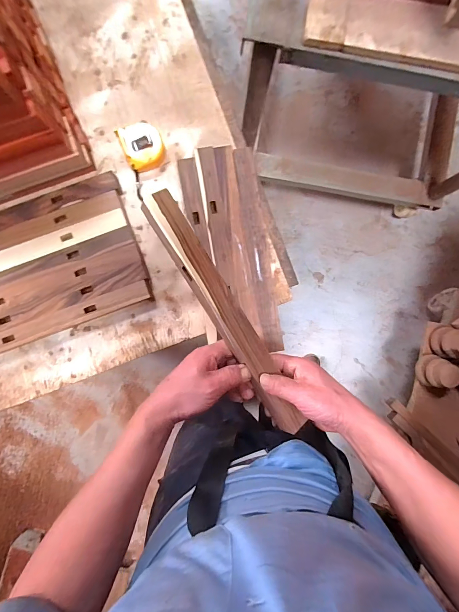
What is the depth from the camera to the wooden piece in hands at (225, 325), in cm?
37.4
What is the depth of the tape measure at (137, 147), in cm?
50.6
